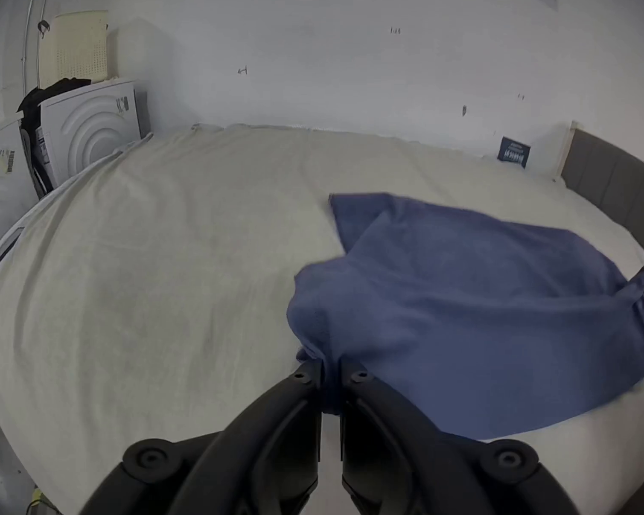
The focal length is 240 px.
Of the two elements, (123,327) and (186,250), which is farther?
(186,250)

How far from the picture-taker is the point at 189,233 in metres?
0.28

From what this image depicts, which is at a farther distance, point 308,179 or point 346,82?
point 346,82

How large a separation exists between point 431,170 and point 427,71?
0.60 m

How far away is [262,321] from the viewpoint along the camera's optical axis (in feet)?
0.64

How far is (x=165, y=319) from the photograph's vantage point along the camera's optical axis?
0.615ft

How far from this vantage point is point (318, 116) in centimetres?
94.2

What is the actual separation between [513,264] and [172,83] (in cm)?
149.9

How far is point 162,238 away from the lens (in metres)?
0.27

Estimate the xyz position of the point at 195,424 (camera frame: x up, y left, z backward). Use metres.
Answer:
(-0.114, 0.087, -0.127)

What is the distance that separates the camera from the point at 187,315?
194 millimetres

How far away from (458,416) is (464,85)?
45.22 inches

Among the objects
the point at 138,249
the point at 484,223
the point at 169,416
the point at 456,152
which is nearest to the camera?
the point at 169,416

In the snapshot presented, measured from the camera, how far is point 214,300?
0.21m

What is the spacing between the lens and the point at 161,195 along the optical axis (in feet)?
1.18

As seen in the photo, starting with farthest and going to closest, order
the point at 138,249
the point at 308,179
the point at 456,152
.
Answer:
the point at 456,152 → the point at 308,179 → the point at 138,249

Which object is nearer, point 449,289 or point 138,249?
point 449,289

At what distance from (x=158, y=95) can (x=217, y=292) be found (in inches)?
54.81

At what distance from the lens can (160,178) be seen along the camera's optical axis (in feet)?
1.35

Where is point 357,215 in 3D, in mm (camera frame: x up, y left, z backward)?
(54, -47, -311)

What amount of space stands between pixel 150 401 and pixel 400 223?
1.038ft

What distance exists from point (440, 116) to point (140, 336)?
45.83 inches

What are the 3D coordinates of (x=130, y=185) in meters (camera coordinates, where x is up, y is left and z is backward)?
(0.148, 0.401, -0.393)
